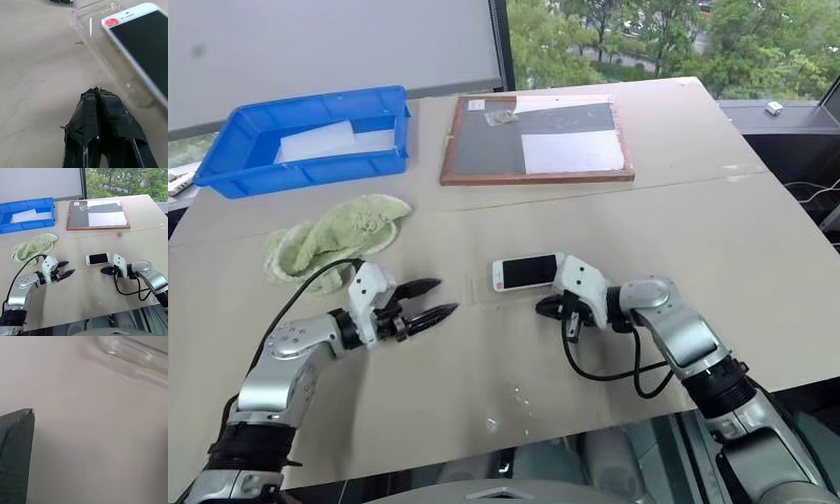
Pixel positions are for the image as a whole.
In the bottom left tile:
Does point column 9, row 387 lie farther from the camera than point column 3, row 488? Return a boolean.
True
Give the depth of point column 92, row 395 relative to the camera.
Approximately 4.6 inches.
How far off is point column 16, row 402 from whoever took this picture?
Approximately 4.4 inches.
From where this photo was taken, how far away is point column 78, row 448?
Approximately 4.1 inches.
